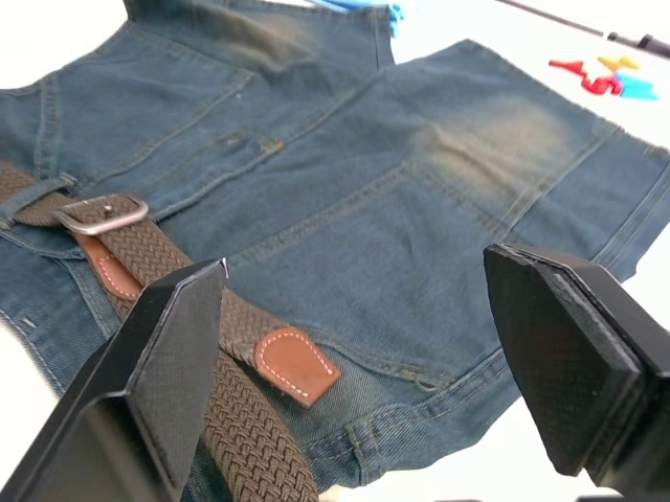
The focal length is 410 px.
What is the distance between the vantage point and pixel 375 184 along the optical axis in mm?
310

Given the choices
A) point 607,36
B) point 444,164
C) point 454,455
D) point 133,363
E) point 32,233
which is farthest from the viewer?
point 607,36

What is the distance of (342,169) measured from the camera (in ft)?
1.029

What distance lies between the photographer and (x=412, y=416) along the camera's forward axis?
19.7cm

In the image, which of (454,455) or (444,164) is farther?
(444,164)

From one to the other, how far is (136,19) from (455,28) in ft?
1.188

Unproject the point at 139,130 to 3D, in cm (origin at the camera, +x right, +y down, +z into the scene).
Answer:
(-15.5, -8.9, 32.1)

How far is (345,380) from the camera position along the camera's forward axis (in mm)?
204

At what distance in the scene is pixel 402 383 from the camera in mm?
209

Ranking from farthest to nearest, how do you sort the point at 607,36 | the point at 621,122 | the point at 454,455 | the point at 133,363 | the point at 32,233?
the point at 607,36, the point at 621,122, the point at 32,233, the point at 454,455, the point at 133,363

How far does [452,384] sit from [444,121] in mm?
232

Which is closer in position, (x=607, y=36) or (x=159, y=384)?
(x=159, y=384)

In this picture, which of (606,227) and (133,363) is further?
(606,227)

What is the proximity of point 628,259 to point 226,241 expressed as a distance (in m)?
0.275

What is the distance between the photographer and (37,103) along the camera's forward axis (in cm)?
32.5

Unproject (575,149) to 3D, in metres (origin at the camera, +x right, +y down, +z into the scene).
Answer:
(0.210, -0.083, 0.359)

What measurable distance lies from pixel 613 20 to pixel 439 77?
336mm

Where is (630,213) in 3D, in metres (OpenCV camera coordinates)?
(0.222, -0.022, 0.307)

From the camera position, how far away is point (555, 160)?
0.342 metres

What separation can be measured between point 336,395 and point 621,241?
0.768ft

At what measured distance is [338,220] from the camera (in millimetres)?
285

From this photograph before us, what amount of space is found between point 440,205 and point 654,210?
172 mm

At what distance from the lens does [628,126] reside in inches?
15.82
